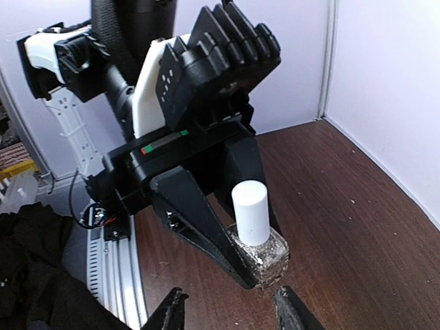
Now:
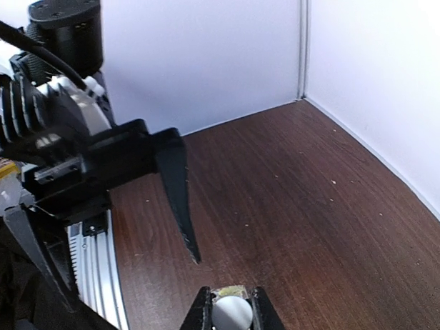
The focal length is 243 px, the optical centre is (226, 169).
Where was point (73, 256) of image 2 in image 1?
[93, 259]
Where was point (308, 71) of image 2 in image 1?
[329, 92]
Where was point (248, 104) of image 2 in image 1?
[271, 120]
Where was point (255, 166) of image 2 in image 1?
[279, 182]
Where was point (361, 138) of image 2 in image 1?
[378, 160]
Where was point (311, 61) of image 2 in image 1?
[333, 82]
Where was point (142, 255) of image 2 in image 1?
[167, 263]
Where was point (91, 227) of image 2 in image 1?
[114, 232]
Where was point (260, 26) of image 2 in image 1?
[288, 45]
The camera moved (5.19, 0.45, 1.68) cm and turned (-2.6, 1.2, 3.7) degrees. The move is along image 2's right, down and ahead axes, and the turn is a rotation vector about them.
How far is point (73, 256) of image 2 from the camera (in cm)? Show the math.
In image 1: (93, 259)
Lens distortion: too large to triangulate
Depth ≈ 45.9 cm
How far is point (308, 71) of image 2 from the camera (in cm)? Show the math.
In image 1: (329, 92)
Lens distortion: too large to triangulate
Depth ≈ 79.1 cm
